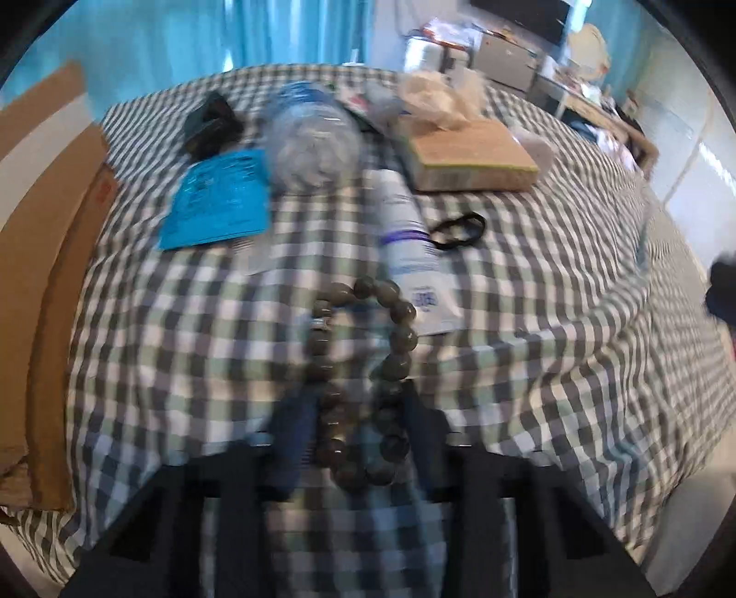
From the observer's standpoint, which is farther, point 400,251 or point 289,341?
point 400,251

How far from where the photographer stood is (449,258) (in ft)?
0.504

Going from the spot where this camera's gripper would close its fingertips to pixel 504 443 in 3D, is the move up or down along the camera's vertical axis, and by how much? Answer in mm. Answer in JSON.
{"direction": "down", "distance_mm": 24}

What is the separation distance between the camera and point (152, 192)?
0.167 metres

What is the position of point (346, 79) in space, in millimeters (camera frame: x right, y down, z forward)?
(-13, -285, 256)

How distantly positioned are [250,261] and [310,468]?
10.7cm

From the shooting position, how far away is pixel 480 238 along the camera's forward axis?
16.1cm

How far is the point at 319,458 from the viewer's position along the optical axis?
0.100m

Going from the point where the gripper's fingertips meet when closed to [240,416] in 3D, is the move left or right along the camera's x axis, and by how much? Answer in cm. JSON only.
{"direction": "left", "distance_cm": 4.7}

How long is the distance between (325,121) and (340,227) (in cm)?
7.1

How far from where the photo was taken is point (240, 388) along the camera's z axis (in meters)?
0.108

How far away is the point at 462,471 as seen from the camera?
0.214ft

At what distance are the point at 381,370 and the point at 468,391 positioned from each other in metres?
0.041

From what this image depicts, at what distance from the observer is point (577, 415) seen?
0.114 meters

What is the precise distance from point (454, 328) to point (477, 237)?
0.225 feet

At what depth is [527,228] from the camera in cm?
17.2

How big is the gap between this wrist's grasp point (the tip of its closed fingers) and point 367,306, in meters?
0.039

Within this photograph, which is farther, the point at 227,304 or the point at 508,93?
the point at 508,93

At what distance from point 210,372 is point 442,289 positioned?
0.116 metres

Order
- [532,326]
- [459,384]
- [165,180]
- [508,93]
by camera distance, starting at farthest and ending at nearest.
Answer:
1. [508,93]
2. [165,180]
3. [532,326]
4. [459,384]

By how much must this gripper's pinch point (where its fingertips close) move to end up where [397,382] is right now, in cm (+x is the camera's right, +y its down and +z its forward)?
(1.7, -0.7, -1.8)

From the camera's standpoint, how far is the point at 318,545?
0.272ft

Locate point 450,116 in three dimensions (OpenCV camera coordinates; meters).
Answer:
(0.069, -0.146, 0.163)

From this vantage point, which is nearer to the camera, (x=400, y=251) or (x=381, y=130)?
(x=400, y=251)

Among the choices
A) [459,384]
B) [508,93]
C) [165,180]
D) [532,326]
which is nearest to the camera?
[459,384]

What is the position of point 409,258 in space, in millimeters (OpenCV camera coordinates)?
(27, -29, 142)

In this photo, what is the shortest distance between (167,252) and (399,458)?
0.162 m
